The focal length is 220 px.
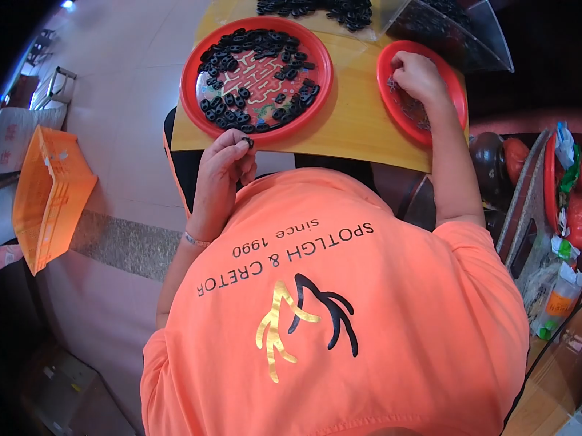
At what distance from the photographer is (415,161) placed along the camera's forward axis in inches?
14.36

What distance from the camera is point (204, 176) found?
9.75 inches

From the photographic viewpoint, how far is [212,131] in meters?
0.309

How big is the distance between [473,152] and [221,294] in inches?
39.06

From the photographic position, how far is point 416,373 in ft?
0.340

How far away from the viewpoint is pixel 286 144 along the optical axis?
35.0 centimetres

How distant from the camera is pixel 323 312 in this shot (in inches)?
5.98

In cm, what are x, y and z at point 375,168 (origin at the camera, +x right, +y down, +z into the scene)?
(35.1, -21.3, 87.9)

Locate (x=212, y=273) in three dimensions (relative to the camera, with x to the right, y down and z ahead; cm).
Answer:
(-7.2, 4.9, 19.1)

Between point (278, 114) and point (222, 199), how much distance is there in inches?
6.47

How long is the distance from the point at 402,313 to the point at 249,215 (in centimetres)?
19.1

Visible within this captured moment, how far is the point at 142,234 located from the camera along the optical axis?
87.6 centimetres

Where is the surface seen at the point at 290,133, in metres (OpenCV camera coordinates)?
(-0.003, -0.135, 0.340)

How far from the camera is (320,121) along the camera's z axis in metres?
0.343

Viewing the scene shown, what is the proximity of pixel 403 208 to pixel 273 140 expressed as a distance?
0.816 metres

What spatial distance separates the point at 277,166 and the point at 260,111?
361mm

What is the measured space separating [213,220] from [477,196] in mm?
387

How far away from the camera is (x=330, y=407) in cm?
10.6
